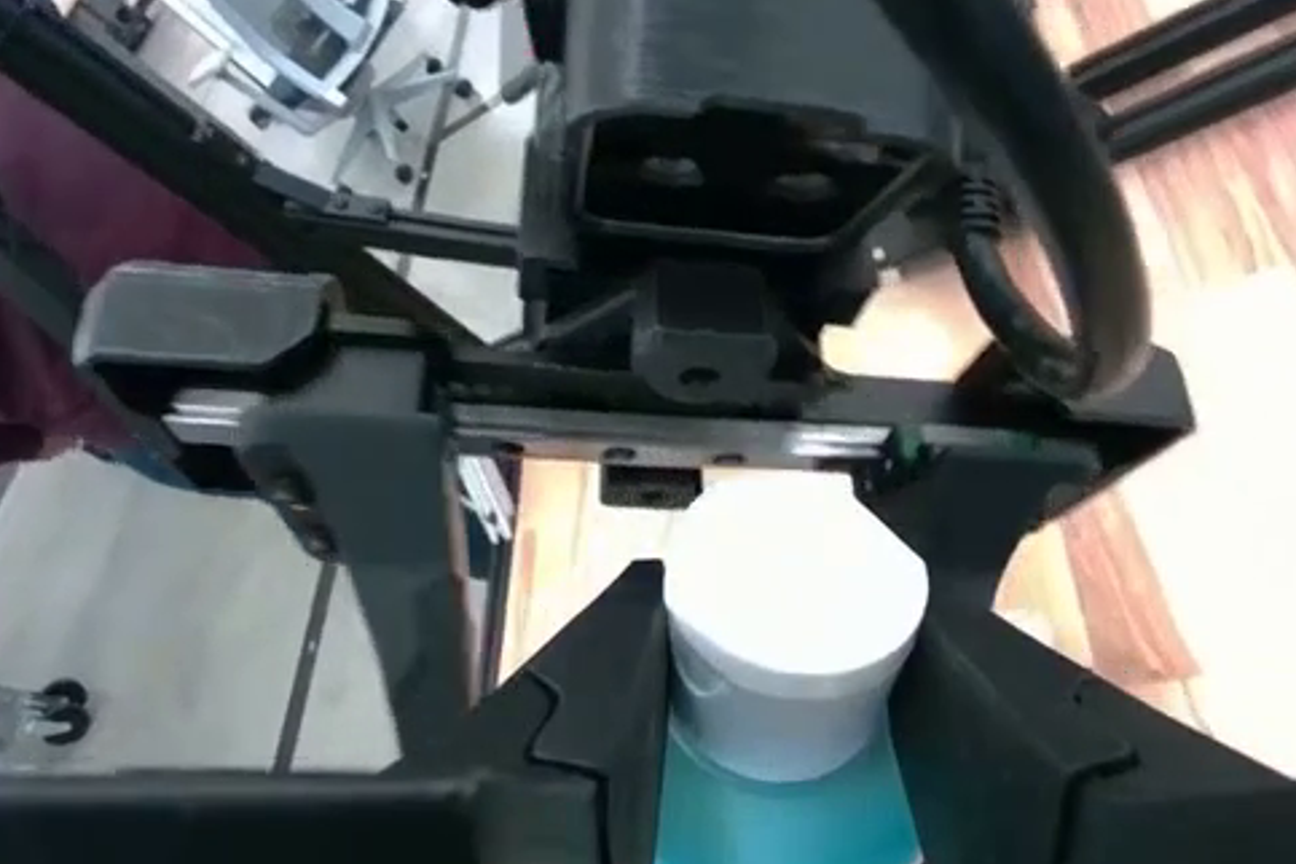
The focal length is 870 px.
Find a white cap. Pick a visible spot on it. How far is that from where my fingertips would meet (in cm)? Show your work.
Where the fingertips would meet: pixel (778, 601), depth ≈ 10.9 cm
White cap: pixel (792, 578), depth ≈ 8.9 cm
Ahead = object depth − fingertip depth = 8.9 − 10.9 = -2.0 cm
Right of the fingertips ≈ 0.0 cm
Down from the fingertips ≈ -0.6 cm
Distance = √(ahead² + right² + down²) = √((-2.0)² + 0.0² + (-0.6)²) = 2.1 cm
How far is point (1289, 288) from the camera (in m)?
0.410
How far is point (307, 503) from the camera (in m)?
0.133
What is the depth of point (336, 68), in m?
2.907
